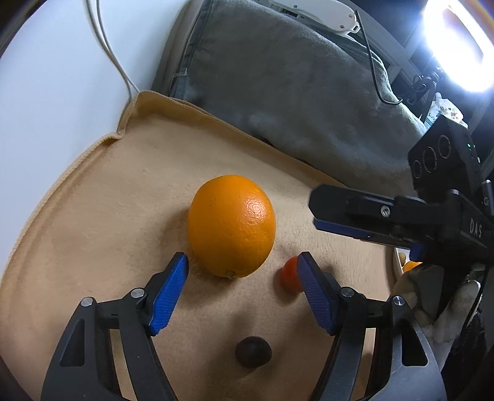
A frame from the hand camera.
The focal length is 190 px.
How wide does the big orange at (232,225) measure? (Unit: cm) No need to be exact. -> The big orange at (232,225): about 6 cm.
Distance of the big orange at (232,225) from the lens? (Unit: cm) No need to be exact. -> Roughly 11 cm.
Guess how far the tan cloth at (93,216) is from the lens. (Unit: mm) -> The depth is 114 mm.
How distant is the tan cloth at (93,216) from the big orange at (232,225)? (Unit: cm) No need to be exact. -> Roughly 11 cm in a straight line.
